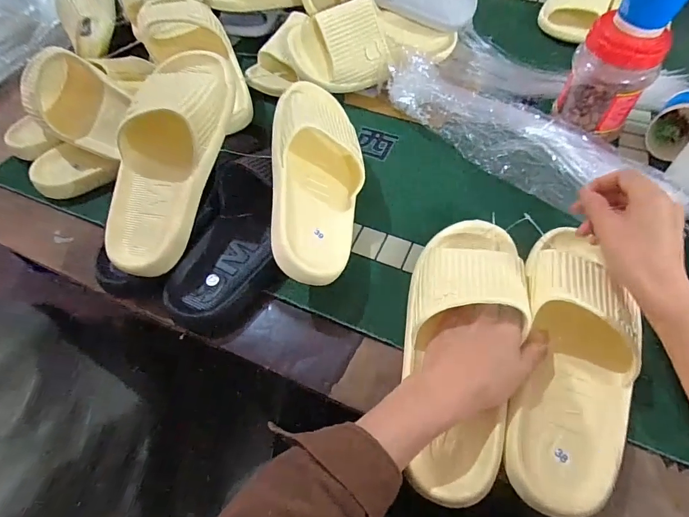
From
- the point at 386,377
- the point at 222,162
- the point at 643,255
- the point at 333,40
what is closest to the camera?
the point at 643,255

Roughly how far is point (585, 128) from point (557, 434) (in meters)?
0.397

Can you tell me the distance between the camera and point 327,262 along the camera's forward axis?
0.394 meters

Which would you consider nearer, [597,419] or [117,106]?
[597,419]

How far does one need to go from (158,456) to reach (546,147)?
657 millimetres

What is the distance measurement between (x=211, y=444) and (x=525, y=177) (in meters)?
0.572

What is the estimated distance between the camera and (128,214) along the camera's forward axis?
1.355ft

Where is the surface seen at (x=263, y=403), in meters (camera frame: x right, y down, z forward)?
(-0.125, 0.227, 0.642)

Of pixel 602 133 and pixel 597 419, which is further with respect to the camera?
pixel 602 133

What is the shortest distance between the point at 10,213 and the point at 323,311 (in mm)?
416

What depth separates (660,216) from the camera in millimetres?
314

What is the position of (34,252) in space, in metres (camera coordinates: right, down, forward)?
(-0.362, -0.008, 0.494)

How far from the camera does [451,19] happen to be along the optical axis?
607mm

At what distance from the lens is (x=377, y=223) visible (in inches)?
18.82

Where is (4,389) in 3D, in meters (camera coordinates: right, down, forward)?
(-0.356, 0.137, 0.443)

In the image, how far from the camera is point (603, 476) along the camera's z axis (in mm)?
302

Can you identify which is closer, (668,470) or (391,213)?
(668,470)

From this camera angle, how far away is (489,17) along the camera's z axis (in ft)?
2.466

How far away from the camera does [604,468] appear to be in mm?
305

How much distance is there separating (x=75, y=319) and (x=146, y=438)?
0.181m

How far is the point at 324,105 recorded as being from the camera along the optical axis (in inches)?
18.98

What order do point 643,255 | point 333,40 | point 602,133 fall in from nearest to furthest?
point 643,255 → point 602,133 → point 333,40

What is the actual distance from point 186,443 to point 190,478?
4.5 cm
